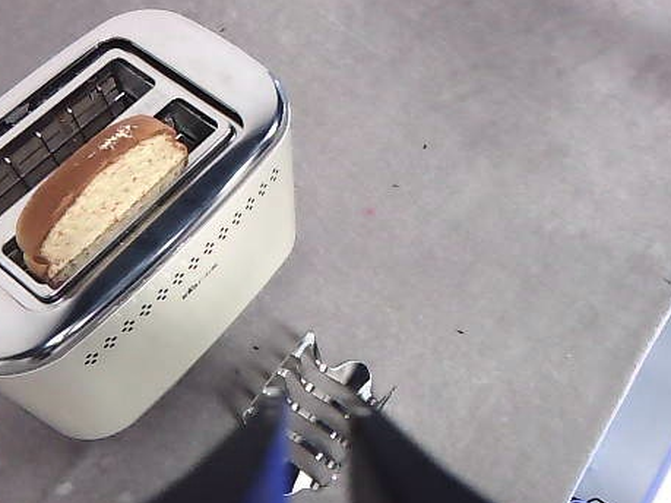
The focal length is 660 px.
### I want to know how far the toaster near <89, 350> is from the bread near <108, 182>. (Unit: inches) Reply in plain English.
Taking depth into account, the toaster near <89, 350> and the bread near <108, 182> are 3.8 in apart.

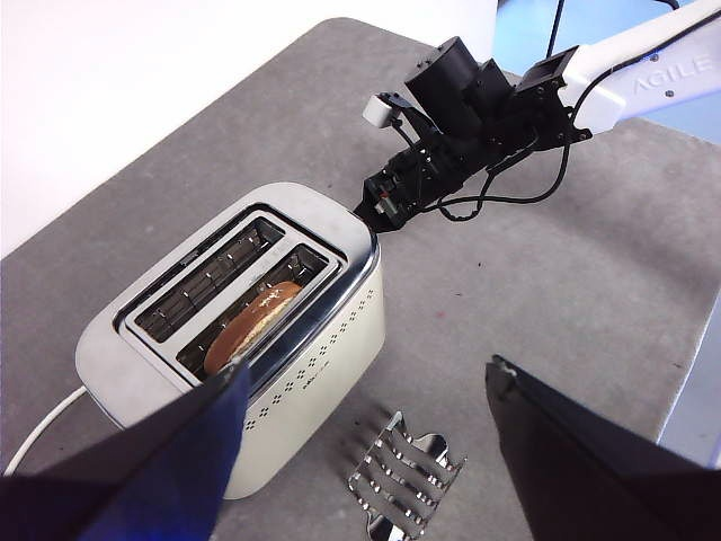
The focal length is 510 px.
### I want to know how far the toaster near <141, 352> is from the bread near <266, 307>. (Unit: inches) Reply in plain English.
Taking depth into account, the toaster near <141, 352> and the bread near <266, 307> are 3.9 in apart.

